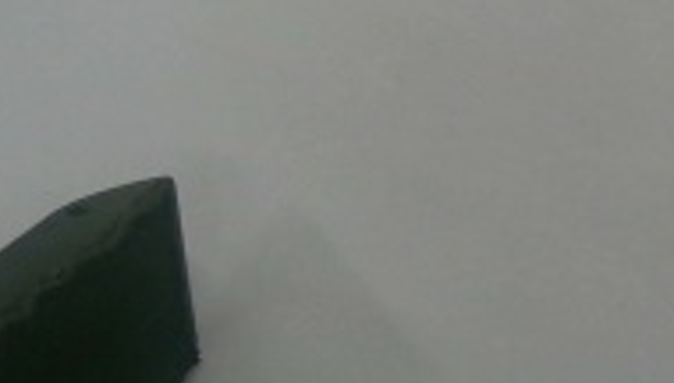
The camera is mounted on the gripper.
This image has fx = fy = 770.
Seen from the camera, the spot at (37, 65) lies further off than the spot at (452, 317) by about 2.8 centimetres.
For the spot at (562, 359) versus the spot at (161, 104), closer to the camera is the spot at (562, 359).
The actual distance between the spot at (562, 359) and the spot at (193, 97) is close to 6.4 centimetres.
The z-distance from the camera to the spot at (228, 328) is 10.2 centimetres.
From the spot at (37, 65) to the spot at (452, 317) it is 7.3 centimetres.
